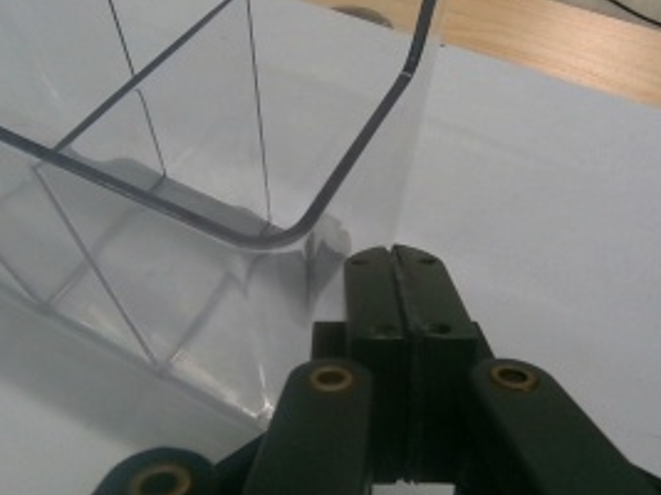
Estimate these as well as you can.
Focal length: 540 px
depth at the point at column 446, row 206: 7 in
measured depth of the point at column 446, row 144: 8 in
the point at column 184, row 412 z distance from camera: 6 in
measured depth of the point at column 454, row 23: 11 in
the point at column 605, row 397 z distance from camera: 6 in
depth to the point at column 498, row 73: 9 in
depth at the point at column 268, row 33: 9 in
